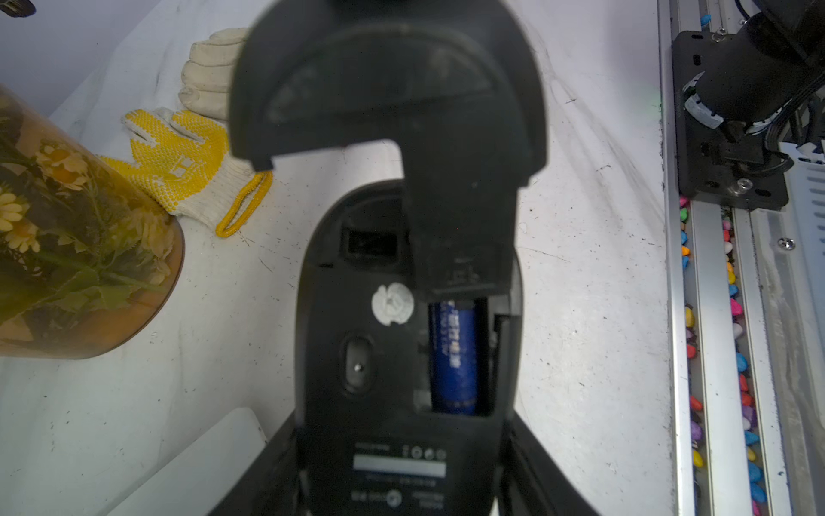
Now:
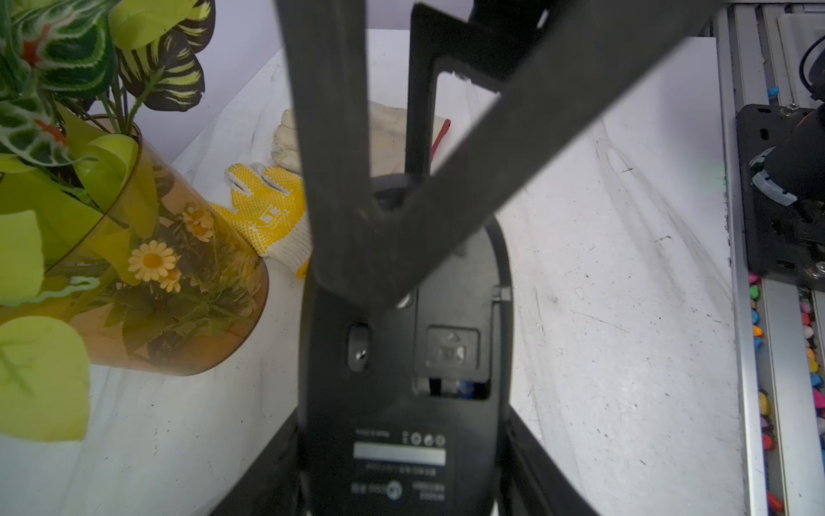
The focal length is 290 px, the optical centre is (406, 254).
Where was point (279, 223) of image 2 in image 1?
[193, 176]
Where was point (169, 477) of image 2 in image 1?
[72, 472]
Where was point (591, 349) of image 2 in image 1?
[535, 282]
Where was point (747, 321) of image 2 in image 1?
[676, 242]
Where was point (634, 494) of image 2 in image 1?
[573, 415]
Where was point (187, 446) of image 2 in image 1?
[93, 436]
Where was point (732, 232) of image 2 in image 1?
[666, 158]
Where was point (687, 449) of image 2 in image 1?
[622, 366]
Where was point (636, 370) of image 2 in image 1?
[577, 298]
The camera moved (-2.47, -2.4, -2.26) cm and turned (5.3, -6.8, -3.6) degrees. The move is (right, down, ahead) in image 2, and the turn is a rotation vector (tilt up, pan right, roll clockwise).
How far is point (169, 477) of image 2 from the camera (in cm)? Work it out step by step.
Match in image 1: (72, 472)
Lens distortion: small, but non-square pixels can throw off triangulation
Estimated depth ~ 24.7 cm
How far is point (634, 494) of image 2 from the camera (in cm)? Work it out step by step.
Match in image 1: (573, 415)
Lens distortion: small, but non-square pixels can throw off triangulation
Estimated depth ~ 19.3 cm
